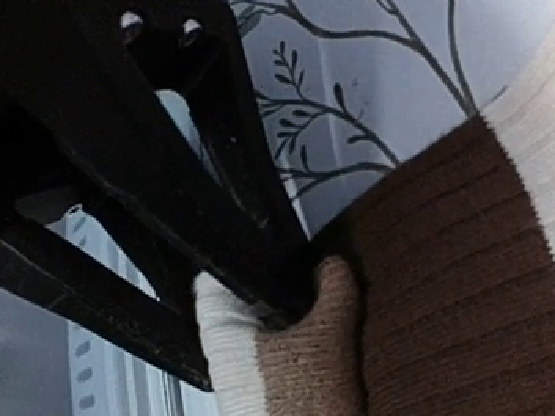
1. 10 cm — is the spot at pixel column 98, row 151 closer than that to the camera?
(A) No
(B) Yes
(B)
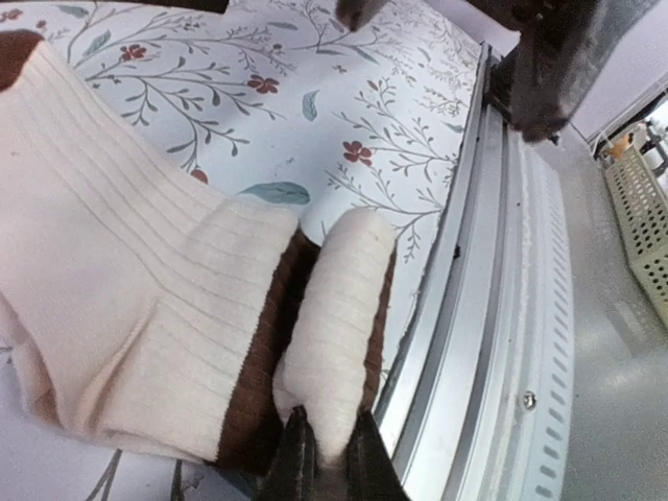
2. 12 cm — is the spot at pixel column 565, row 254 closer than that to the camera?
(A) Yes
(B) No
(B)
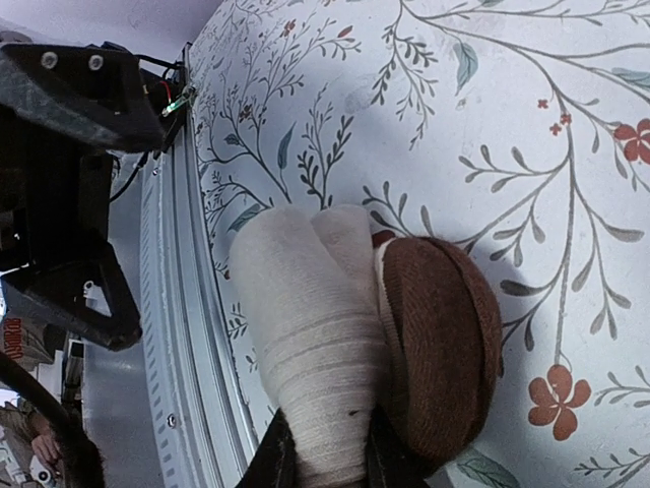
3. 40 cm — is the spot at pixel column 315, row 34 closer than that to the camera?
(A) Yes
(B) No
(A)
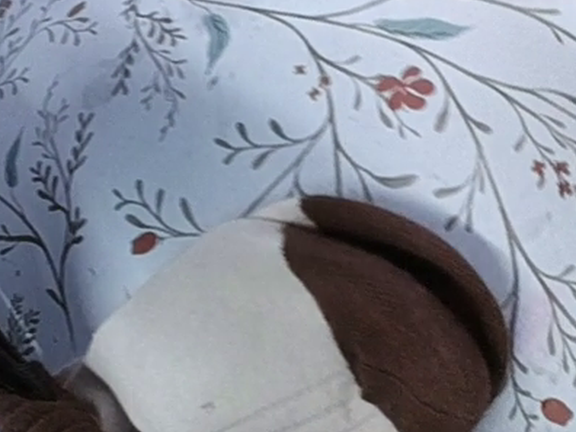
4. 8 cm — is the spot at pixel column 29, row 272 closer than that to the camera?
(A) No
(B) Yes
(A)
